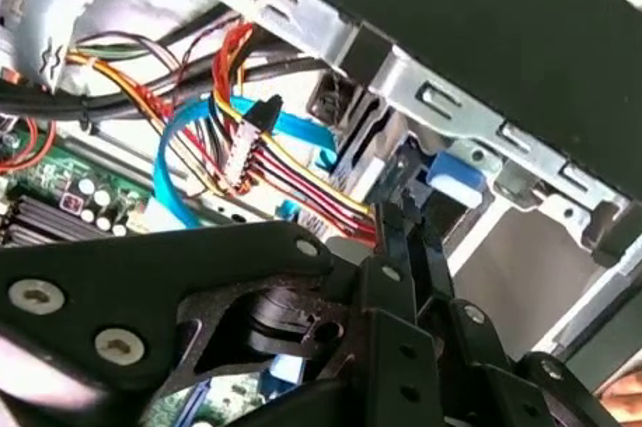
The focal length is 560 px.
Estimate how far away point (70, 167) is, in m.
0.302
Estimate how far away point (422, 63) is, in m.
0.135
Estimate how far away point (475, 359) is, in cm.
11.1
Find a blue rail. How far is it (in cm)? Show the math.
Location: (453, 175)
Opposite edges: (426, 162), (482, 193)
Size in pixels = sqrt((482 - 426)**2 + (193 - 162)**2) = 64 px
True size ~ 1.9 cm
Depth = focal length * true size / size in pixels = 560 * 1.9 / 64 = 16.6 cm
